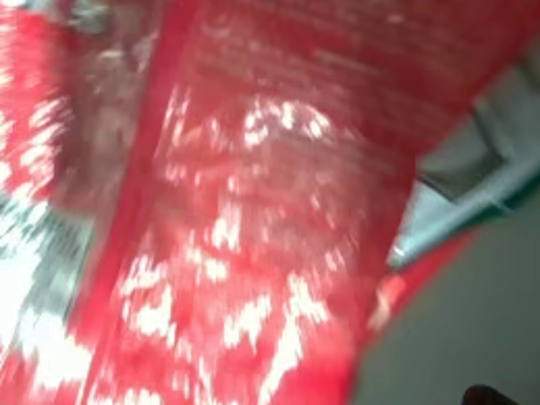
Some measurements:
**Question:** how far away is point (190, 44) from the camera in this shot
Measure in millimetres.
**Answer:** 113

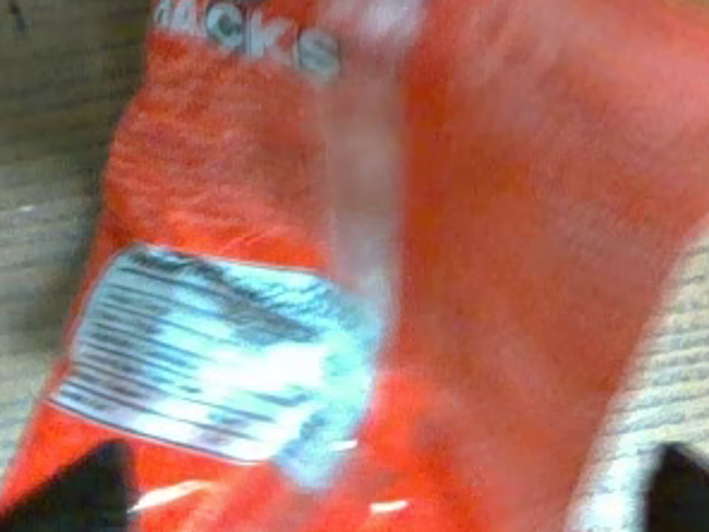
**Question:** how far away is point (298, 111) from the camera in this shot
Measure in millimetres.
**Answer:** 101

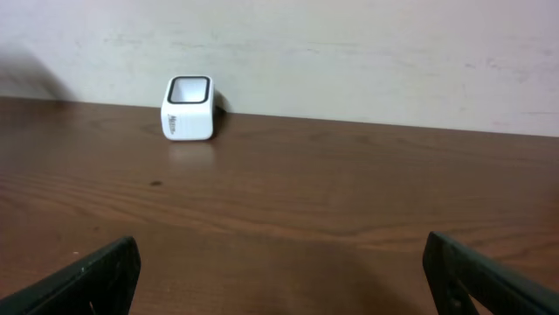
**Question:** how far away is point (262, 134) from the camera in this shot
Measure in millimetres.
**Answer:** 535

